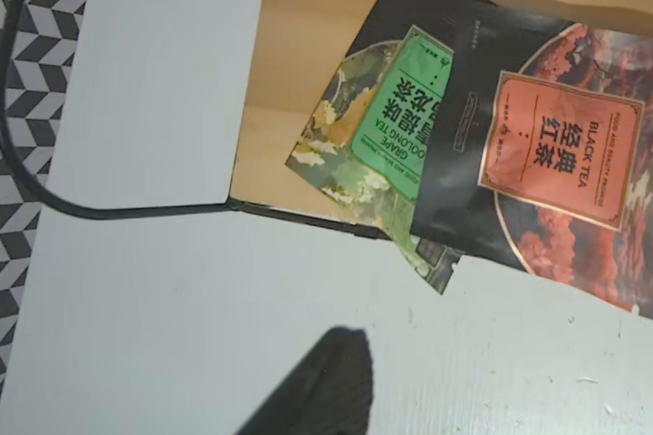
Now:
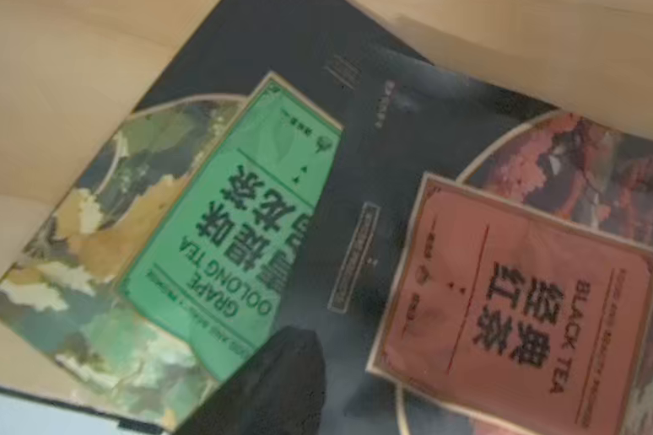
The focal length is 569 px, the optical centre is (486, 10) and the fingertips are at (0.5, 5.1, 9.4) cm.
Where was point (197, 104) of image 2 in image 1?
[377, 47]
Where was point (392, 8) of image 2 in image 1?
out of view
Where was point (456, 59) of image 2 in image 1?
[515, 3]
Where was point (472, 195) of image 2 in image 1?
[527, 80]
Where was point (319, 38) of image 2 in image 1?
[437, 1]
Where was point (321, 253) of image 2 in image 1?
[447, 121]
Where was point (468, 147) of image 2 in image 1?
[525, 53]
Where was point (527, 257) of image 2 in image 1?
[561, 111]
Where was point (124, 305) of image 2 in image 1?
[351, 158]
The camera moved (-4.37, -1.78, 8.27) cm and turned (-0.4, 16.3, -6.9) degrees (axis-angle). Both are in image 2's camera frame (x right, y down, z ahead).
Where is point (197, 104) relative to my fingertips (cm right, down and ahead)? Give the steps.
Same point in image 1: (377, 47)
Lens distortion: small
With the camera's turn undone = (377, 47) rotated by (0.4, -16.3, 6.9) degrees = (191, 21)
Disparity in y = 21 - 104 = -83 px
Pixels from centre = 21 - 10 = 11 px
Depth = (focal length × move down - pixels from centre × move ahead) / disparity = (569 × (-1.78) - 11 × 8.27) / (-83) = (-1012.82 - 90.97) / (-83) = -1103.79 / (-83) = 13.3 cm
Right of the camera = (x - centre x) × depth / focal length = (197 - 486) × 13.3 / 569 = -6.8 cm
Down from the camera = (y - centre y) × depth / focal length = (104 - 10) × 13.3 / 569 = 2.2 cm
Offset = (right, down, depth) - fingertips = (-6.8, 2.2, 13.3) - (0.5, 5.1, 9.4) = (-7.3, -2.9, 3.9) cm
Between the fingers? no
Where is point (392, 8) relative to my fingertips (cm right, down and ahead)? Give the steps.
Same point in image 1: out of view, so can't triangulate
Depth ≈ 14.0 cm
Right of the camera = (x - centre x) × depth / focal length = (392 - 486) × 14.0 / 569 = -2.3 cm
Down from the camera = (y - centre y) × depth / focal length = (8 - 10) × 14.0 / 569 = 0.0 cm
Offset = (right, down, depth) - fingertips = (-2.3, 0.0, 14.0) - (0.5, 5.1, 9.4) = (-2.8, -5.1, 4.6) cm
Between the fingers? no
